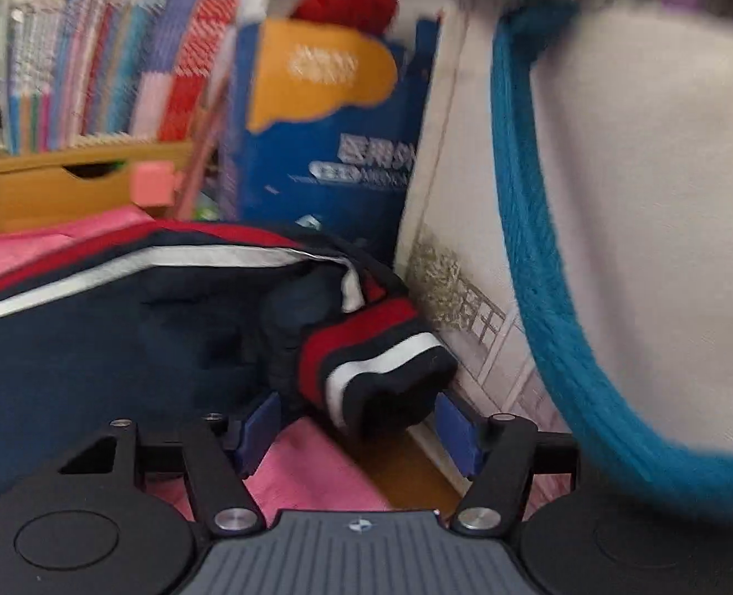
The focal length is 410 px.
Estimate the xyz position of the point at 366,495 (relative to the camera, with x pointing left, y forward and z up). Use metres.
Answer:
(0.000, 0.152, -0.078)

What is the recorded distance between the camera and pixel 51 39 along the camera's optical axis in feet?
0.860

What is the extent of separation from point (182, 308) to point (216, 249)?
0.032 m

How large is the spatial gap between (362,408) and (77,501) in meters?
0.102

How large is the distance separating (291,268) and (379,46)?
11.6 cm

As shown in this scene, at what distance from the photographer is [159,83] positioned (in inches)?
14.58

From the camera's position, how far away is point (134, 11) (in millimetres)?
310

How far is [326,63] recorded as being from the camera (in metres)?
0.174

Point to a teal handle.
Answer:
[534,278]

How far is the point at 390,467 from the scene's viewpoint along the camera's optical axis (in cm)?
17.3

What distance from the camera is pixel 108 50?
31.5 centimetres

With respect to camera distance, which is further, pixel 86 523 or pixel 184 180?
pixel 184 180

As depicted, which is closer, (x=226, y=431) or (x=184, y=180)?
(x=226, y=431)

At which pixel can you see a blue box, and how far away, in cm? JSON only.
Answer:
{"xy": [328, 139], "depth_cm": 19.1}

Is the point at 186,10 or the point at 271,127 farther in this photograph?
the point at 186,10

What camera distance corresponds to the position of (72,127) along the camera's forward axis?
0.326 m

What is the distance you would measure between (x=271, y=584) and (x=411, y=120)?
7.97 inches

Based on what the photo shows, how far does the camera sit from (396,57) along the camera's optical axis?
181 millimetres

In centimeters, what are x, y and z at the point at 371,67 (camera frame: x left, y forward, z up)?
(-0.3, 18.0, 11.1)
